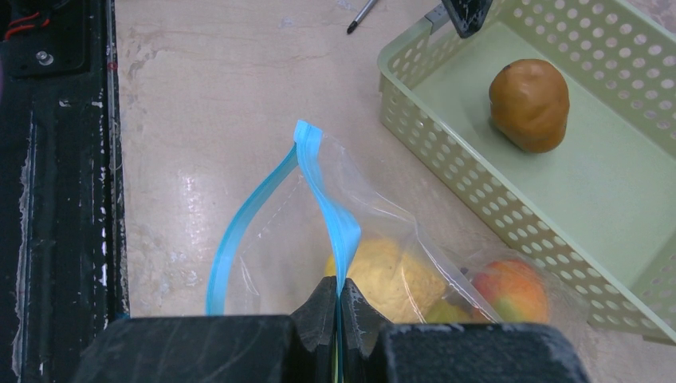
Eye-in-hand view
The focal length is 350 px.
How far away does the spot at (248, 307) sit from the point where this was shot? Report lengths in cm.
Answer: The depth is 28.7 cm.
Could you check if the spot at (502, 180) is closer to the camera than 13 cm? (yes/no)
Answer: no
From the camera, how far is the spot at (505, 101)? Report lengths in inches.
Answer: Its depth is about 11.3 in.
